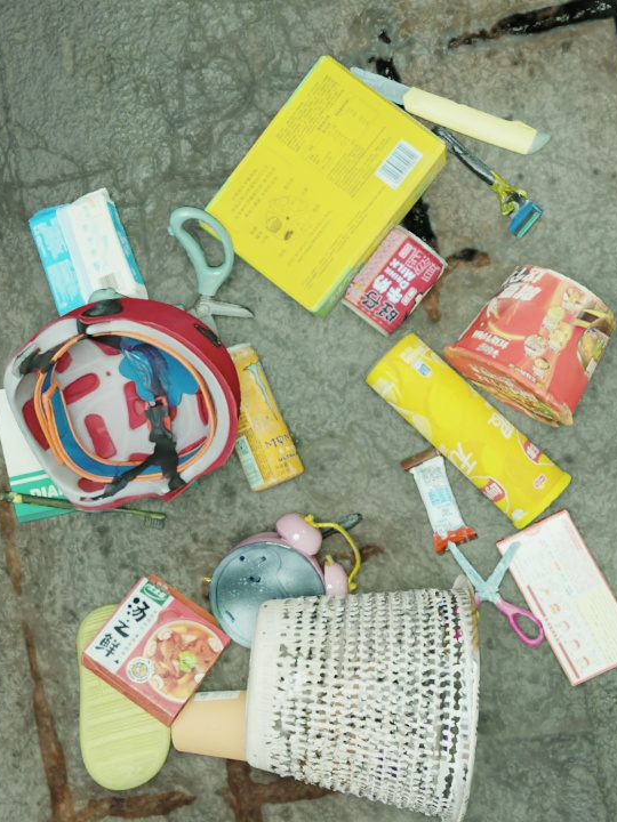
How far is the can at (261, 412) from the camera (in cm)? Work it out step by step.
Edges: (227, 347), (281, 483)
Physical span parallel to the image plane ≈ 15.0 cm
Apparent span = sqrt((281 - 227)^2 + (483 - 347)^2) = 146 px
Focal length ≈ 1050 px
Depth = focal length * physical span / apparent span = 1050 * 15.0 / 146 = 107.9 cm
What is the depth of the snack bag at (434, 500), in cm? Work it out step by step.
Edges: (416, 454), (456, 543)
Physical span parallel to the image plane ≈ 9.9 cm
Apparent span = sqrt((456 - 416)^2 + (543 - 454)^2) = 98 px
Depth = focal length * physical span / apparent span = 1050 * 9.9 / 98 = 106.1 cm
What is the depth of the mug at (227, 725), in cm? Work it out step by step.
Edges: (173, 746), (268, 746)
Physical span parallel to the image plane ≈ 9.8 cm
Apparent span = 268 - 173 = 95 px
Depth = focal length * physical span / apparent span = 1050 * 9.8 / 95 = 108.3 cm
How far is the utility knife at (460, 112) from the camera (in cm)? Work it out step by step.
Edges: (353, 73), (549, 140)
Physical span parallel to the image plane ≈ 20.9 cm
Apparent span = sqrt((549 - 353)^2 + (140 - 73)^2) = 207 px
Depth = focal length * physical span / apparent span = 1050 * 20.9 / 207 = 106.0 cm
